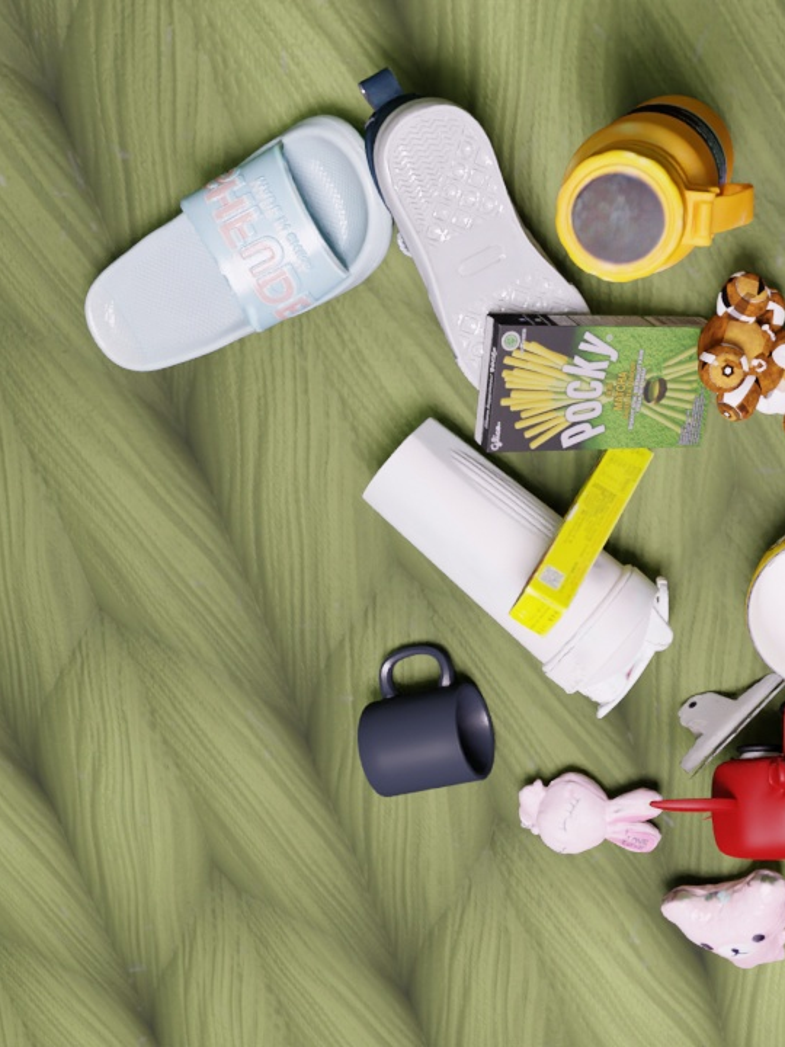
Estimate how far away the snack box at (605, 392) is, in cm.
83.2
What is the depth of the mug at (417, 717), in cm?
97.6
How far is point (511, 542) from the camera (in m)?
0.846
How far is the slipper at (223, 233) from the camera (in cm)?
86.0
